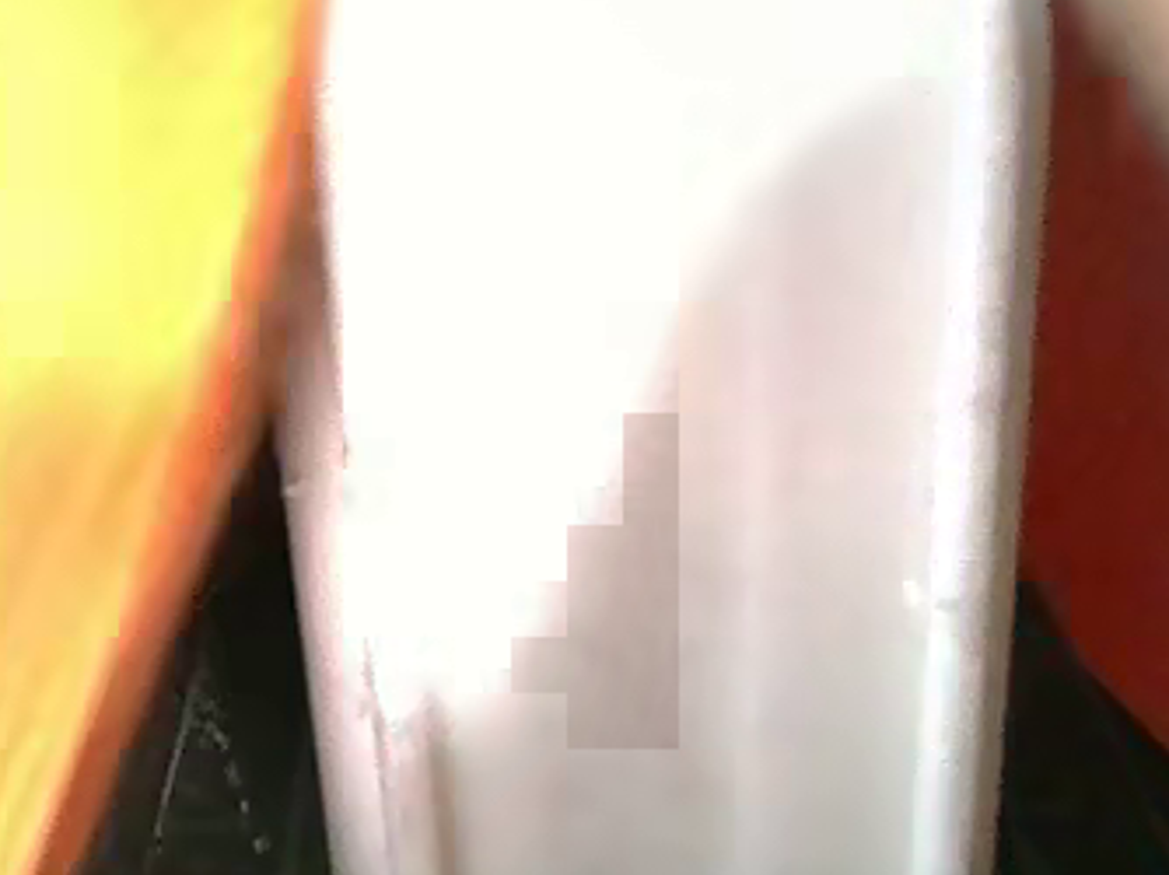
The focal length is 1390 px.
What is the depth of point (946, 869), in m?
0.062
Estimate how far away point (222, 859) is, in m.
0.062
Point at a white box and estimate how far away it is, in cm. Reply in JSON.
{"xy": [684, 505], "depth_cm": 5.8}
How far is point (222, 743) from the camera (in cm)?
6.6
